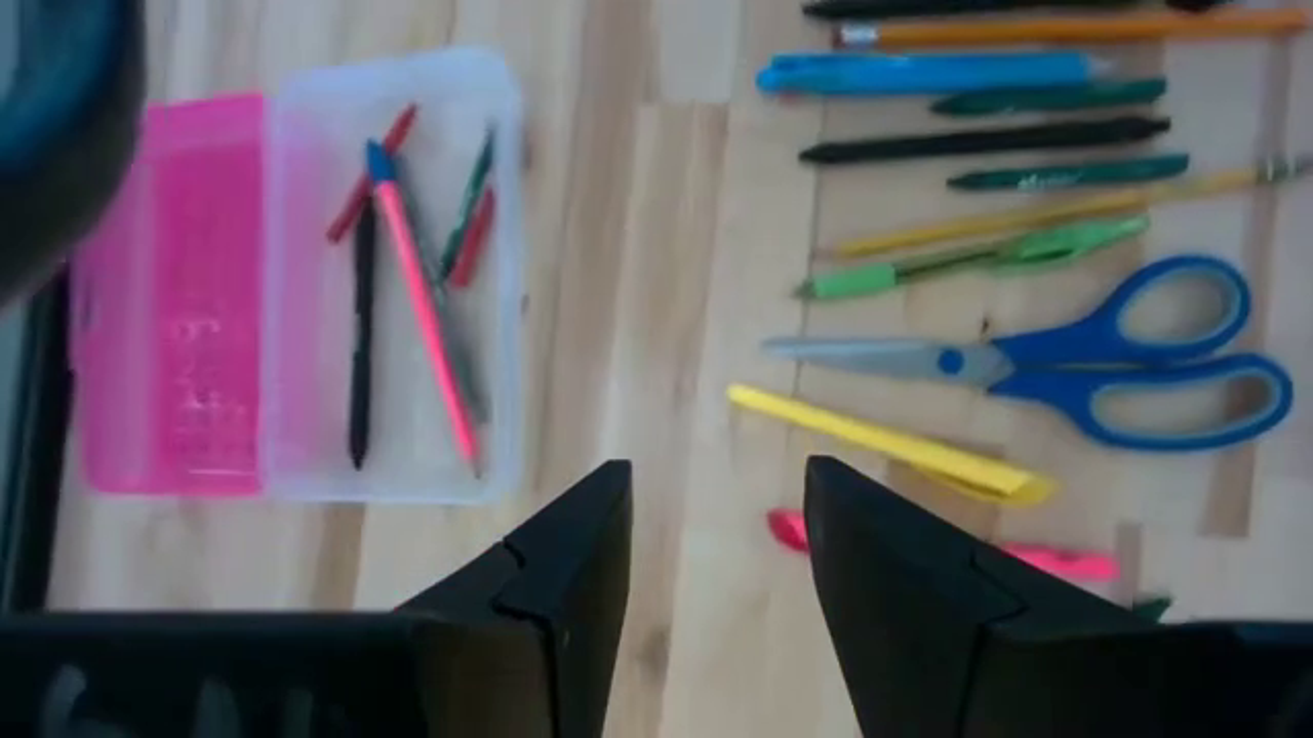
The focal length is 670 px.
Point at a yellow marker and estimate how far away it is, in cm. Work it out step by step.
Pixel: (977, 474)
Endpoints: (727, 392), (1042, 497)
Apparent span = √((1042 − 727)² + (497 − 392)²) = 332 px
Actual span ≈ 13.7 cm
Depth = focal length × actual span / apparent span = 670 × 13.7 / 332 = 27.6 cm
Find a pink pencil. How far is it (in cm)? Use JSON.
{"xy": [380, 162], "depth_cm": 34.7}
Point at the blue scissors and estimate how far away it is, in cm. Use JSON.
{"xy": [1059, 365], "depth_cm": 27.0}
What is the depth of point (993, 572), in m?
0.067
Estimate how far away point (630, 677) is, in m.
0.314
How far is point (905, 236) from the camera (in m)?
0.289
